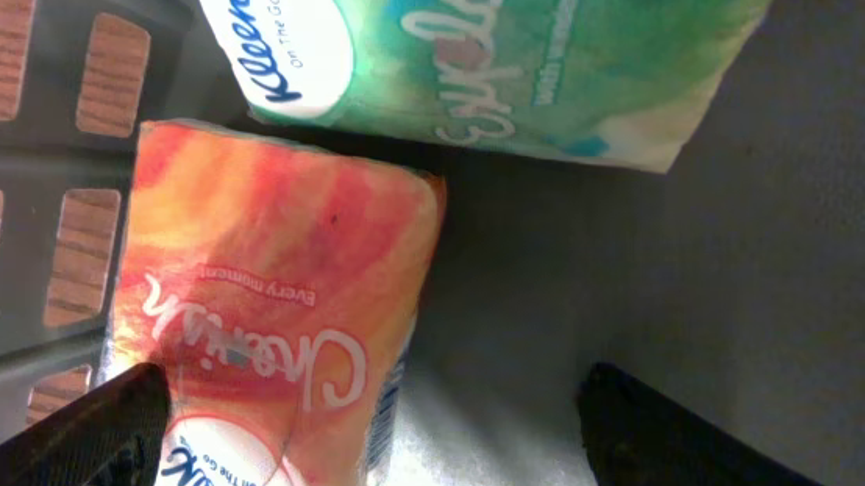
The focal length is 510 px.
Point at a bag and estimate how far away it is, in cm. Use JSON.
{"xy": [533, 42], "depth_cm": 6.1}
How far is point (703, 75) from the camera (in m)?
0.060
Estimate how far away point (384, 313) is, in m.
0.080
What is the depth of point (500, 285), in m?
0.094
